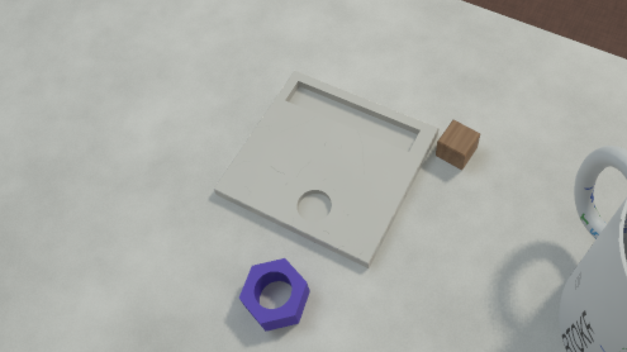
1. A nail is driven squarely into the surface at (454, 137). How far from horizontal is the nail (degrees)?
~90 degrees
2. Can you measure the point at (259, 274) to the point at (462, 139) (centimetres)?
~14.1 cm
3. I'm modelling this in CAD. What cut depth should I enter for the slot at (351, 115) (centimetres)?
~0.7 cm
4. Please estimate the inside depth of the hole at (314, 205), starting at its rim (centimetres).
~0.5 cm
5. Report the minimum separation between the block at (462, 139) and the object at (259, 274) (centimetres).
~11.2 cm
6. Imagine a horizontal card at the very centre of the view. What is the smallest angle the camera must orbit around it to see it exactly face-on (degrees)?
~28 degrees
